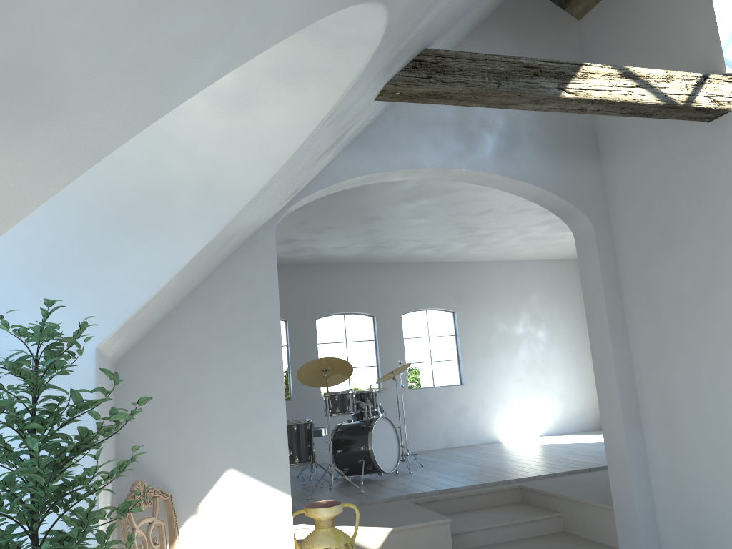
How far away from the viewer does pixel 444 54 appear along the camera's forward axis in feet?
11.3

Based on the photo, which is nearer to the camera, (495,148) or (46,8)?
(46,8)

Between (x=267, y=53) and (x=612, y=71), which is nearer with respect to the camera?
(x=267, y=53)

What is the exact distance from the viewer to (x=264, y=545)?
388 cm

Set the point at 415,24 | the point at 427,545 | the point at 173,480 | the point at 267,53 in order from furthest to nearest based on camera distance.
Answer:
1. the point at 427,545
2. the point at 173,480
3. the point at 415,24
4. the point at 267,53

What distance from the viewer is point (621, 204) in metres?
5.02

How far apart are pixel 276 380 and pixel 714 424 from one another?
2927 mm

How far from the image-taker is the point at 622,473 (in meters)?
4.85

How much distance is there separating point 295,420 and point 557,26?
4.89 meters

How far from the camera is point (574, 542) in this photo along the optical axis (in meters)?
5.17

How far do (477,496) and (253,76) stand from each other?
4938 millimetres

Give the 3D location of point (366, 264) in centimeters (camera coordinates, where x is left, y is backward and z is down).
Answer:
(-1, -998, -15)

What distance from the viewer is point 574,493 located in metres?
5.58

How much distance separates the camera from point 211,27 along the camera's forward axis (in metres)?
0.98

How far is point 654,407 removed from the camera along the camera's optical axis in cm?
475

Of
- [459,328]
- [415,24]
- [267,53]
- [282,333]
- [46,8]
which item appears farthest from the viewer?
[459,328]

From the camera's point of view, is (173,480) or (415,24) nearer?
(415,24)

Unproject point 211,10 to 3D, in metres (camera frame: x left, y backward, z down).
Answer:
(0.23, -0.93, -0.39)

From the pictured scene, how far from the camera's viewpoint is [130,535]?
7.03 feet

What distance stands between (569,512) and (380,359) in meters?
4.59

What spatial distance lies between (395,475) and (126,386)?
4327mm

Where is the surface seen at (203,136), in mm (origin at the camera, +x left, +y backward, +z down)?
(663, -2586, -564)

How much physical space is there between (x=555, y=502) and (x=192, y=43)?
564 cm
